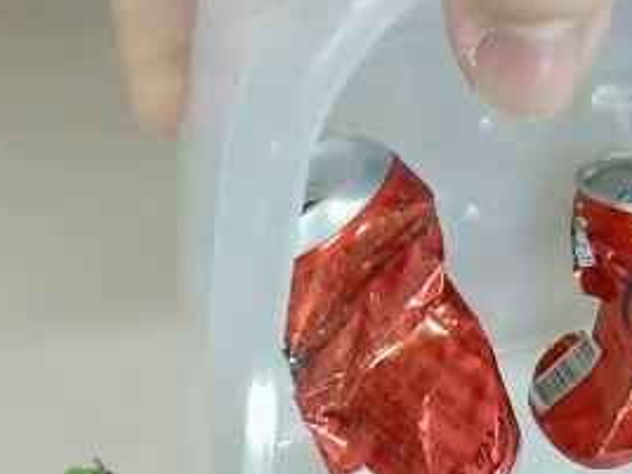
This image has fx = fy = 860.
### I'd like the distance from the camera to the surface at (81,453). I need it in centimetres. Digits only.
40.2

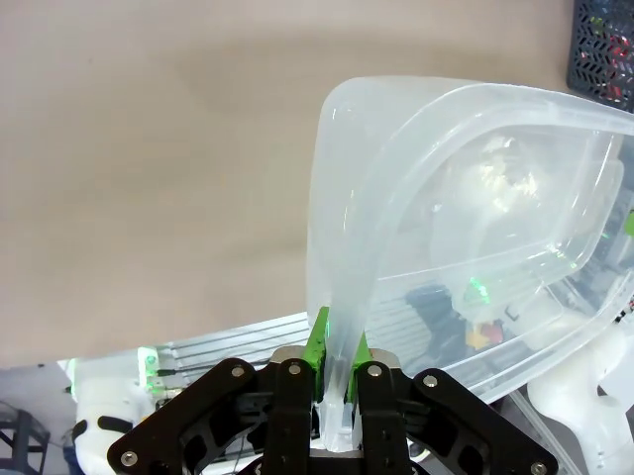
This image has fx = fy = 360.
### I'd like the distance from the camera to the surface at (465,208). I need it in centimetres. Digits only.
21.9

